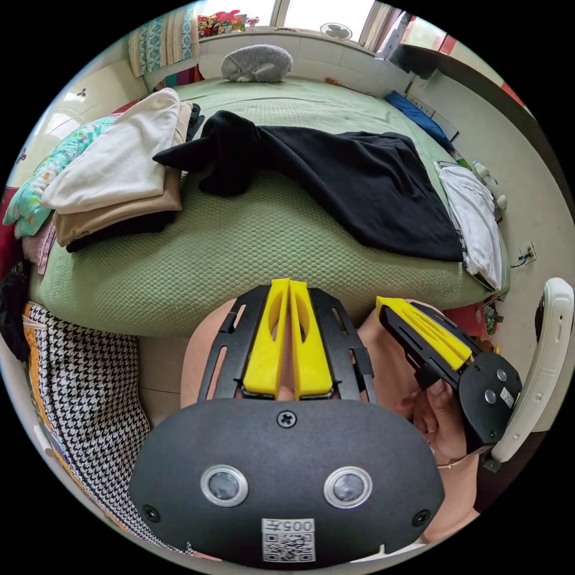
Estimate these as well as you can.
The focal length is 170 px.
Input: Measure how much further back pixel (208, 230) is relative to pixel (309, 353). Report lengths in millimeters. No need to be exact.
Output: around 129 millimeters
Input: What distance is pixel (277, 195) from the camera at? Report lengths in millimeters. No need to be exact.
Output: around 220 millimeters
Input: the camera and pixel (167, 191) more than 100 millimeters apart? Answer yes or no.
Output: yes
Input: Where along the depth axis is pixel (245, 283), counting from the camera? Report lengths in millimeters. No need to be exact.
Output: around 203 millimeters
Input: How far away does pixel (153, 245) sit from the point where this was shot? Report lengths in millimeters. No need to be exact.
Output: around 193 millimeters
